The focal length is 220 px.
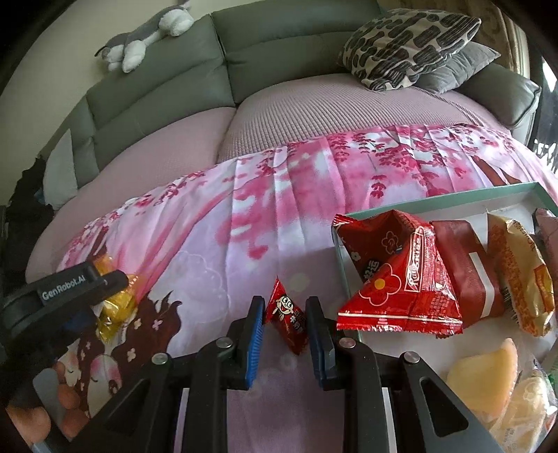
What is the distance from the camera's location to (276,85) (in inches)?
24.14

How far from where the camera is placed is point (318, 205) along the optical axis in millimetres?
188

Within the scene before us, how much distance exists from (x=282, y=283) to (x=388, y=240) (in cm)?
8.1

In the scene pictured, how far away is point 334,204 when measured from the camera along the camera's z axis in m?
0.184

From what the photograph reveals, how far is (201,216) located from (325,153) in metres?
0.161

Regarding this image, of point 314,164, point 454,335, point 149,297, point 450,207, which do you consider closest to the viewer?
point 454,335

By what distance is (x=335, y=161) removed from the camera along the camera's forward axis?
8.75 inches

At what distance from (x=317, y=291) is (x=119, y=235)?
27.7cm

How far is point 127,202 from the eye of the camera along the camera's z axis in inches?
12.54

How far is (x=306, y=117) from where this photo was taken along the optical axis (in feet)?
1.098

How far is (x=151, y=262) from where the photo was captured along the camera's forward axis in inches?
7.81

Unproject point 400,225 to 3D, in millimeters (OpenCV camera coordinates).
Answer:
(58, -10, 95)

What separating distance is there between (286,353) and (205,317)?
0.068 metres

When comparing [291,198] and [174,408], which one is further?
[291,198]

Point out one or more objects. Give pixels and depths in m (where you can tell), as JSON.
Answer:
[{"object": "small red packet", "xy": [282, 307], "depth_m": 0.119}, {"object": "patterned cushion", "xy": [408, 41]}, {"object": "teal-rimmed tray", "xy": [453, 196], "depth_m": 0.129}, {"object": "pink floral sheet", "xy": [296, 194], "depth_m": 0.203}, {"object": "plush toy", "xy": [146, 38]}, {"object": "large red triangular packet", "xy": [400, 278], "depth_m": 0.086}]

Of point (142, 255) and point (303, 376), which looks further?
point (142, 255)

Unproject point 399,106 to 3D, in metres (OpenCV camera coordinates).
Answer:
(0.220, -0.262, 0.298)

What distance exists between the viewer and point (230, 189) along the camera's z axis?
23.6 centimetres
